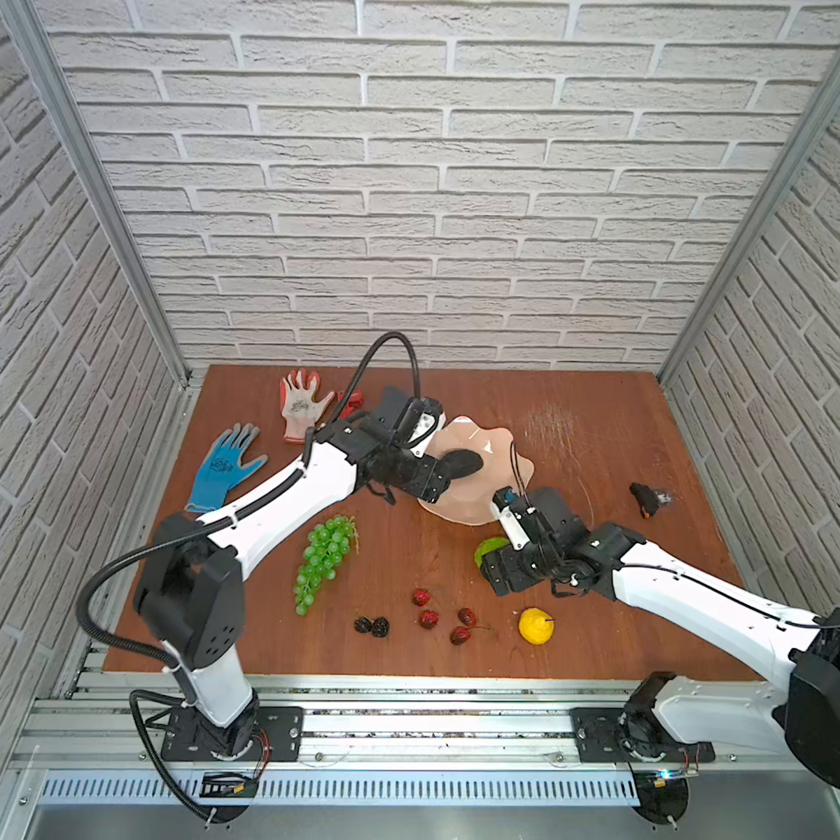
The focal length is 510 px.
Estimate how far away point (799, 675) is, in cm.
42.1
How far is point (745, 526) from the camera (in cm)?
99.7
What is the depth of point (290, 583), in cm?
90.1
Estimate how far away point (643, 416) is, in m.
1.19
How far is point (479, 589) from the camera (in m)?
0.91
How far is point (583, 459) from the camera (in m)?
1.09
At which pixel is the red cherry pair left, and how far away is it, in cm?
(421, 597), 87.1 cm
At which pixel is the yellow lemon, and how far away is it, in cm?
(536, 626), 81.8 cm
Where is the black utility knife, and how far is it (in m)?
(648, 500), 1.015 m
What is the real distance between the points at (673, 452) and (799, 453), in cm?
26.5
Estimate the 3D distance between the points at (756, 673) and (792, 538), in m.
0.53
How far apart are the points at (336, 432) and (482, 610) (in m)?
0.46
